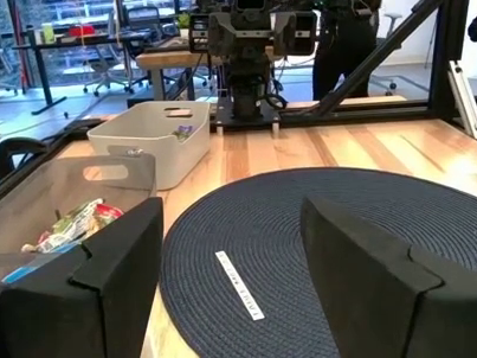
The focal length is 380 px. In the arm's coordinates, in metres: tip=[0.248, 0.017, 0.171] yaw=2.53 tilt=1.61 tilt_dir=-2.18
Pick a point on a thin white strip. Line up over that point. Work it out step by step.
Thin white strip: pixel (239, 286)
Going straight down, the gripper lands: below the image
Error right in the image ≈ 0.010 m
Error up in the image ≈ 0.199 m
Image right, in the arm's axes = (cos(yaw), sin(yaw)) = (cos(2.53), sin(2.53)) = (-0.819, 0.574)
Image up, in the arm's axes = (-sin(yaw), cos(yaw)) = (-0.574, -0.819)
Move = error right * image right + error up * image up = 0.010 * (-0.819, 0.574) + 0.199 * (-0.574, -0.819) = (-0.122, -0.157) m
Target = tip + move = (0.248, 0.017) + (-0.122, -0.157) = (0.126, -0.140) m
Length of the move = sqrt((-0.122)^2 + (-0.157)^2) = 0.199 m
Lined up already (within 0.02 m)? 0.199 >= 0.02, so no
